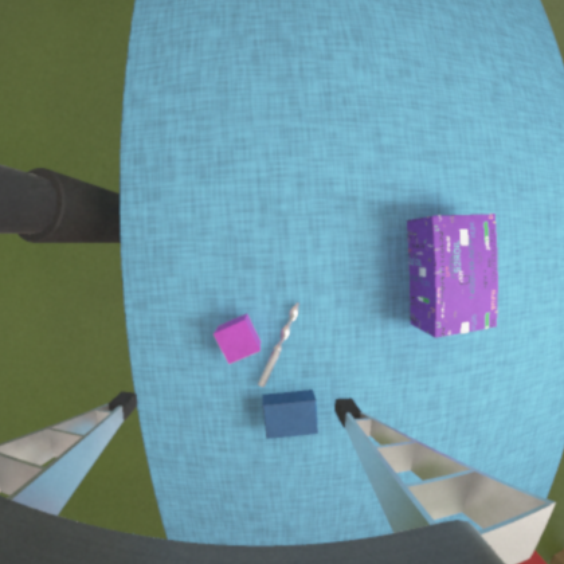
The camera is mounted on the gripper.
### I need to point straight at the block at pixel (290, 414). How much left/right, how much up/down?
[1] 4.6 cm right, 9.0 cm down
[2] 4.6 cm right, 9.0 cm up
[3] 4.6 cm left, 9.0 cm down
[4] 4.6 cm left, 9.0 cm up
1

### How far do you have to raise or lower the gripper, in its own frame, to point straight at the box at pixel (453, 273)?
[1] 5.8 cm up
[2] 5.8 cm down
1

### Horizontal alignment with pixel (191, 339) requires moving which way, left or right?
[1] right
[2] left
2

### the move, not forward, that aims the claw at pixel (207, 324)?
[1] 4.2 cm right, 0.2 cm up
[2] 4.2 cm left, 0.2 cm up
2

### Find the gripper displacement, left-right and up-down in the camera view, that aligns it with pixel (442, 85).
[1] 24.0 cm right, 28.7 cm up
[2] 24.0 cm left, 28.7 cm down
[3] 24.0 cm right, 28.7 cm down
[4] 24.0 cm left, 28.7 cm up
1

